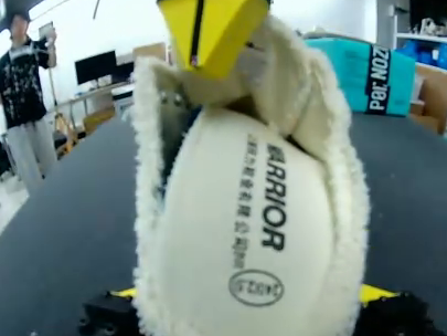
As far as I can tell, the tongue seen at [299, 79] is 3.6 inches from the camera.
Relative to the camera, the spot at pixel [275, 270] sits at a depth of 2.5 inches.
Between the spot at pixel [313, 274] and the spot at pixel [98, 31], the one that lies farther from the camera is the spot at pixel [98, 31].
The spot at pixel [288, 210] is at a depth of 2.9 inches.
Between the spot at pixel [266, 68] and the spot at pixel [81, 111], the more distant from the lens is the spot at pixel [81, 111].
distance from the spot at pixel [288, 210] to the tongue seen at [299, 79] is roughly 2.2 inches
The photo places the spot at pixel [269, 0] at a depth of 3.1 inches.
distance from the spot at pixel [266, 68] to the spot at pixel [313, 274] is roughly 3.4 inches
